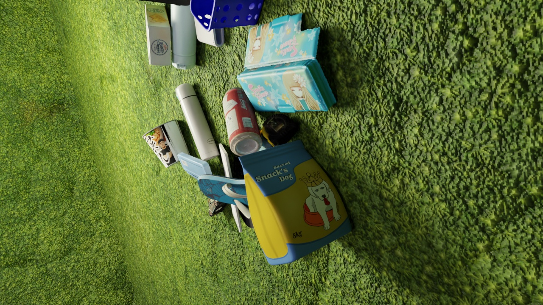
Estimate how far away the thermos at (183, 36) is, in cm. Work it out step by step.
Opposite edges: (182, 5), (185, 69)
Physical size across the line of sight ~ 16.4 cm
Size in pixels = sqrt((185 - 182)**2 + (69 - 5)**2) = 64 px
Focal length ~ 390 px
Distance = focal length * physical size / size in pixels = 390 * 16.4 / 64 = 99.9 cm
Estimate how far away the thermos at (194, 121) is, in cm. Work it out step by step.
Opposite edges: (182, 83), (211, 158)
Physical size across the line of sight ~ 22.7 cm
Size in pixels = sqrt((211 - 182)**2 + (158 - 83)**2) = 80 px
Distance = focal length * physical size / size in pixels = 390 * 22.7 / 80 = 110.7 cm
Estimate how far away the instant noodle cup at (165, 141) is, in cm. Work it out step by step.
Opposite edges: (157, 126), (178, 161)
Physical size across the line of sight ~ 13.1 cm
Size in pixels = sqrt((178 - 157)**2 + (161 - 126)**2) = 41 px
Distance = focal length * physical size / size in pixels = 390 * 13.1 / 41 = 124.6 cm
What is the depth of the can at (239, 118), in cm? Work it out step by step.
Opposite edges: (234, 88), (247, 154)
Physical size across the line of sight ~ 14.7 cm
Size in pixels = sqrt((247 - 234)**2 + (154 - 88)**2) = 67 px
Distance = focal length * physical size / size in pixels = 390 * 14.7 / 67 = 85.6 cm
